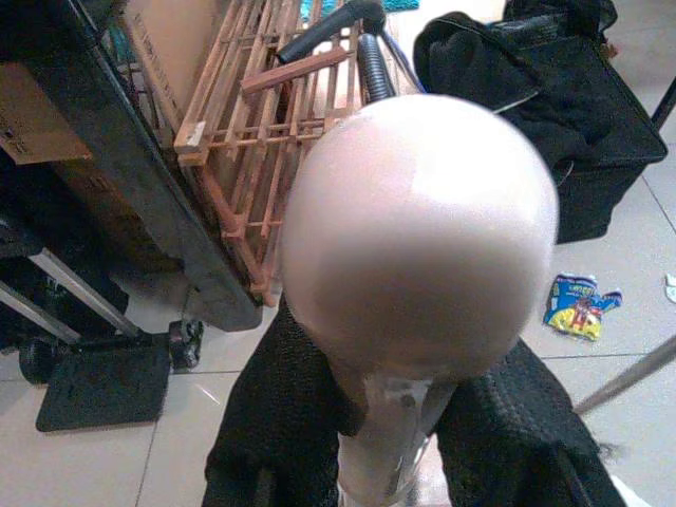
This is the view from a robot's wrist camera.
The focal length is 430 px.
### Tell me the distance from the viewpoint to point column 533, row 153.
Maybe 0.065 m.

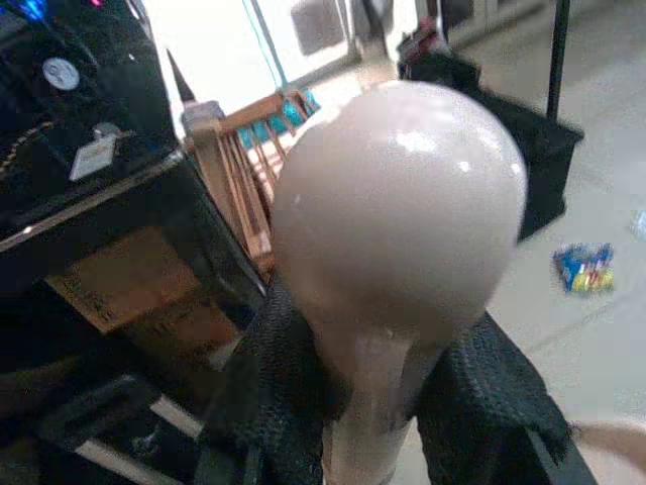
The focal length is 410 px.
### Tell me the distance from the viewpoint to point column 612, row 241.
Maybe 0.991 m.

